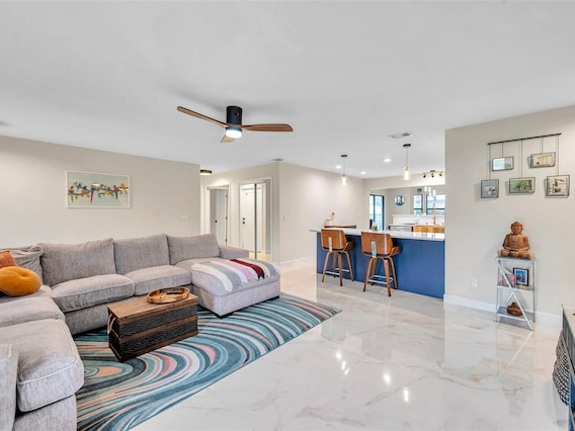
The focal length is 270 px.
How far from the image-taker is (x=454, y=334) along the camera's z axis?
8.57ft

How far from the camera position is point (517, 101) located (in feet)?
8.33

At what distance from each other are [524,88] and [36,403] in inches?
156

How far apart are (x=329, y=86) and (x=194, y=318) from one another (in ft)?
8.16

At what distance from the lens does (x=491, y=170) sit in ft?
10.2

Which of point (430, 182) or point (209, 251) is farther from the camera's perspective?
point (430, 182)

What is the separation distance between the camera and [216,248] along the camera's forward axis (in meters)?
4.39

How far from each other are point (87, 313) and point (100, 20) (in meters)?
2.55

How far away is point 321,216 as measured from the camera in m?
6.93

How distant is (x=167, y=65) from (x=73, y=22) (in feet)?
1.80

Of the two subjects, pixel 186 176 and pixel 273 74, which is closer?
pixel 273 74

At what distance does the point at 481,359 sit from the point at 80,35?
12.2 ft

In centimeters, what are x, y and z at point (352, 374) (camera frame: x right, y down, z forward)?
(50, 120, 200)

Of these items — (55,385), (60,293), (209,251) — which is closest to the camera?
(55,385)

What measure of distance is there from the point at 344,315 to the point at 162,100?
3.03 m

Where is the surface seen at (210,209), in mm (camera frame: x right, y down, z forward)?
(-2343, -169, 8241)

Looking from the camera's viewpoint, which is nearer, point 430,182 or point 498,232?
point 498,232

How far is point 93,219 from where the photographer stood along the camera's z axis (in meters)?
4.79

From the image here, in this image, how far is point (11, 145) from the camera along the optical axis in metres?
4.03

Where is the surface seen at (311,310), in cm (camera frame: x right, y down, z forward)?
(30, 117, 329)

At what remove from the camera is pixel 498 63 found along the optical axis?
1.89m

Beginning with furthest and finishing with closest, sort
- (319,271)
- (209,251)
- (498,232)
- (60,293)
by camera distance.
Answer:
1. (319,271)
2. (209,251)
3. (498,232)
4. (60,293)

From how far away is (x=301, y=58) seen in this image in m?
1.88
